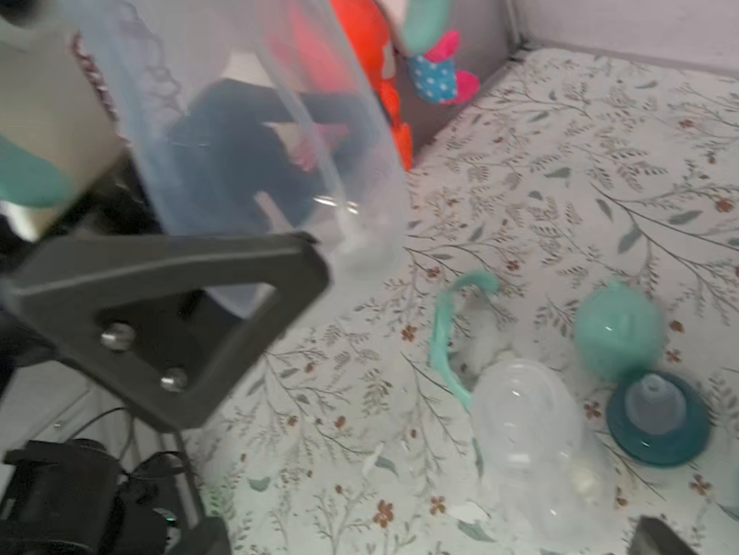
The loose mint handle @ (444, 335) — depth? In mm, please. -> 403 millimetres.
Camera distance of pixel (361, 405)? In mm, please. -> 464 millimetres.
Which sits closer to the camera, pixel (139, 269) or pixel (168, 456), in this frame? -> Pixel (139, 269).
